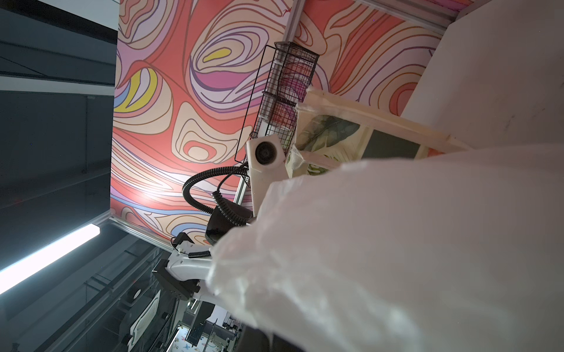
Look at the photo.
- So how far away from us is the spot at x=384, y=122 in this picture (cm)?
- 24.9 centimeters
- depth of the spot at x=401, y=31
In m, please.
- 0.541 meters
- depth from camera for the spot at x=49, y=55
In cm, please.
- 185.7 centimeters
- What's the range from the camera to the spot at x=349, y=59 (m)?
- 0.581 meters
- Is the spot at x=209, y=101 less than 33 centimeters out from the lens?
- no
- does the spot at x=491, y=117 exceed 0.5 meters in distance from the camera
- no
